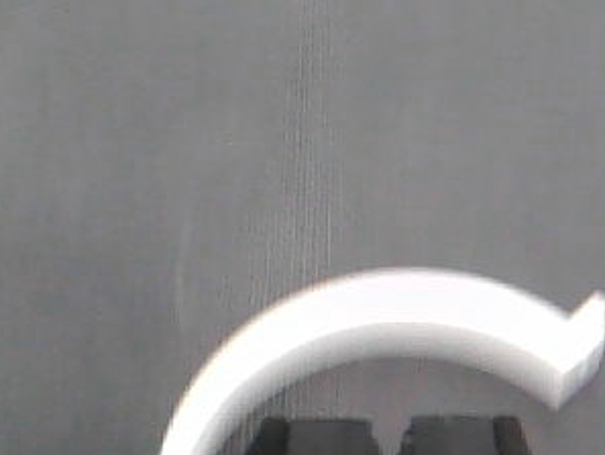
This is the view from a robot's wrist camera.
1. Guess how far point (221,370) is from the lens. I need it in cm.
35.3 cm
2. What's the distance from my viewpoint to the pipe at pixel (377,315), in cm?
36.4 cm
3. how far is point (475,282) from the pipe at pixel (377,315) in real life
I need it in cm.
4.7 cm
